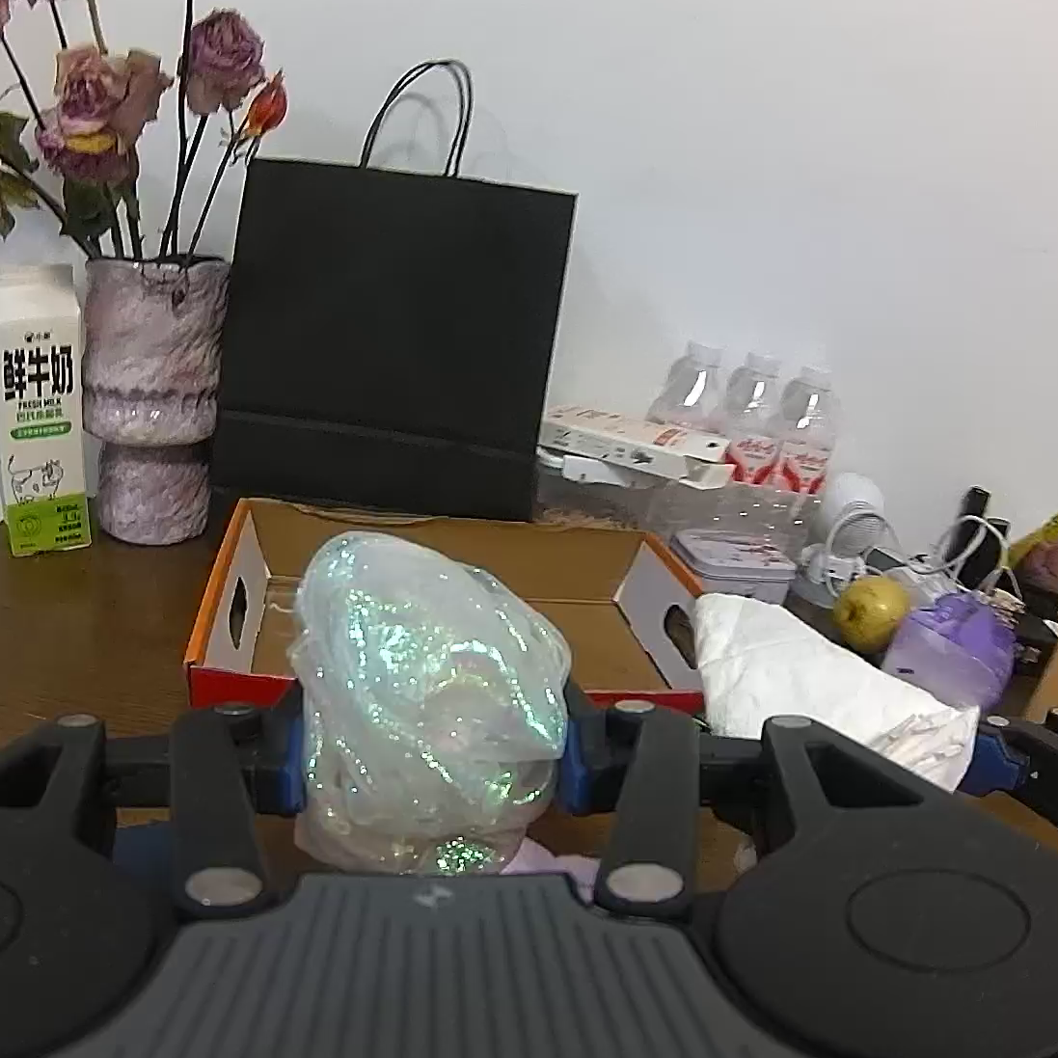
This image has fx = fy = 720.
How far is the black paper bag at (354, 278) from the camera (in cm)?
53.8
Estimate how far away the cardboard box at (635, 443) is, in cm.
57.2
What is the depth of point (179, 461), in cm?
57.0
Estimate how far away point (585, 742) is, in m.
0.11
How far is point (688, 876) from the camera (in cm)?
6.0
